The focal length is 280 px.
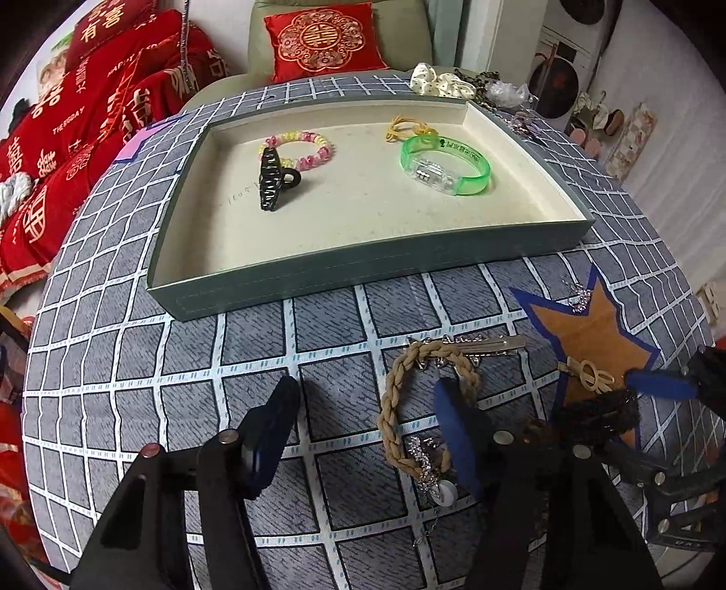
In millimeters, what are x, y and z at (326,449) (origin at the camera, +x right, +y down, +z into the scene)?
(-17, 60, 110)

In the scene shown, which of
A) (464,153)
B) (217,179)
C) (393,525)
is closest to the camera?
(393,525)

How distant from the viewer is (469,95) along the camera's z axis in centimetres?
29.2

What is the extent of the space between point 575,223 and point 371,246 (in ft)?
0.47

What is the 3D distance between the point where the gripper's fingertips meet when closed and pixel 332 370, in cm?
1.7

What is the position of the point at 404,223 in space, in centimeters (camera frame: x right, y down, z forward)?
(2.4, -5.6, 17.2)

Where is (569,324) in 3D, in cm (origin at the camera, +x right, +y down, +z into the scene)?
(12.9, 0.9, 14.4)

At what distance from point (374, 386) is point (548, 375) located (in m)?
0.10

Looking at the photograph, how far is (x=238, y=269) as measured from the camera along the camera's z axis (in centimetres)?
11.4

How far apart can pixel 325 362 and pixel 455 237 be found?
89mm

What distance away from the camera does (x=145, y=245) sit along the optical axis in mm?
165

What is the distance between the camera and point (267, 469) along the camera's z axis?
0.231ft

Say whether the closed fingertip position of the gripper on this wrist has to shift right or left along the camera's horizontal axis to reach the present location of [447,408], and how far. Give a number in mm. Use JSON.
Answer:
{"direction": "right", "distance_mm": 30}

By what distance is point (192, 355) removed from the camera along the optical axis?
0.13m

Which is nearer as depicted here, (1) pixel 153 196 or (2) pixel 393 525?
(2) pixel 393 525

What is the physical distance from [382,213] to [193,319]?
13.4 centimetres

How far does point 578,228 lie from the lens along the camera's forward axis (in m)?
0.15

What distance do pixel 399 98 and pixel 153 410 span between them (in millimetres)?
337

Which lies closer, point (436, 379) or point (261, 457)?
point (261, 457)

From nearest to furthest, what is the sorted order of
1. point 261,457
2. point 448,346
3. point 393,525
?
point 261,457 → point 393,525 → point 448,346

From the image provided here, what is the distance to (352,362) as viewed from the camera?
12.9cm

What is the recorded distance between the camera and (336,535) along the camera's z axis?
9.2 centimetres

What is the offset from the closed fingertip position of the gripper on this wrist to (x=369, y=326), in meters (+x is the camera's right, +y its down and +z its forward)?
(0.002, -0.027, 0.009)

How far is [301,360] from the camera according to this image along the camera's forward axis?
129 mm

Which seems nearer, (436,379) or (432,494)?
(432,494)

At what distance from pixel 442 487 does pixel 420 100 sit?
0.33 metres

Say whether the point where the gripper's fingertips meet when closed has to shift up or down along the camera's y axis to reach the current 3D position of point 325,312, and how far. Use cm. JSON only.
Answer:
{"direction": "up", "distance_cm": 3.4}
